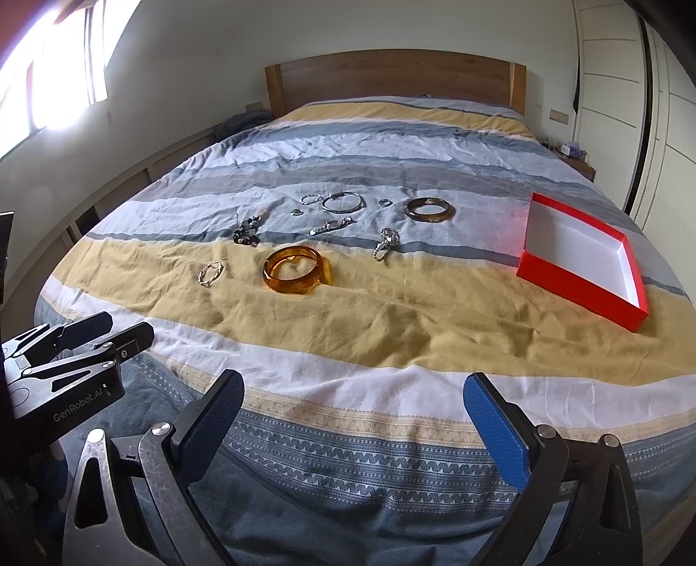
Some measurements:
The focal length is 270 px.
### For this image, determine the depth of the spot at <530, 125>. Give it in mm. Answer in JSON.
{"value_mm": 1345}

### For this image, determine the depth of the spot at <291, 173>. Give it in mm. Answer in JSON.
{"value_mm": 598}

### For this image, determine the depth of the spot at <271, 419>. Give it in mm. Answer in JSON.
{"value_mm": 182}

